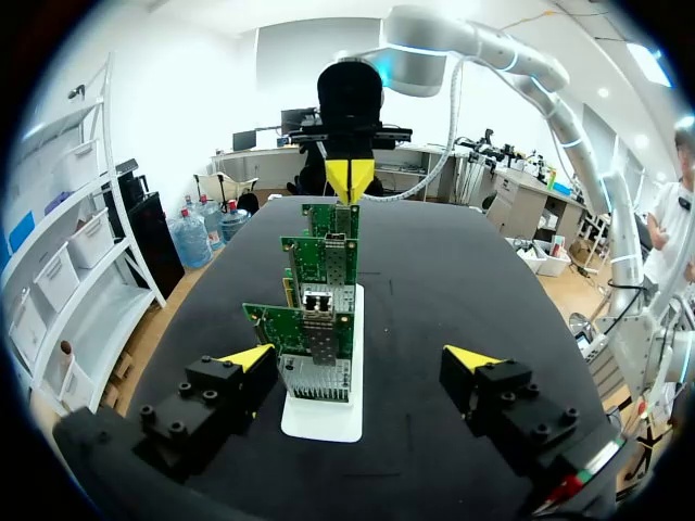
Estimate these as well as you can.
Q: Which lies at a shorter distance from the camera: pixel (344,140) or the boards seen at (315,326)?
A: boards seen at (315,326)
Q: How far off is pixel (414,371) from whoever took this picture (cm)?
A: 24.4
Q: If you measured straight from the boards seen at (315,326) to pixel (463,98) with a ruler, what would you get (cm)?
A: 321.7
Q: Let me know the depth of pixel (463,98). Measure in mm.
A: 2088
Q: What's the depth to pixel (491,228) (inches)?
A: 22.6
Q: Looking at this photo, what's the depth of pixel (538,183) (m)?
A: 1.642
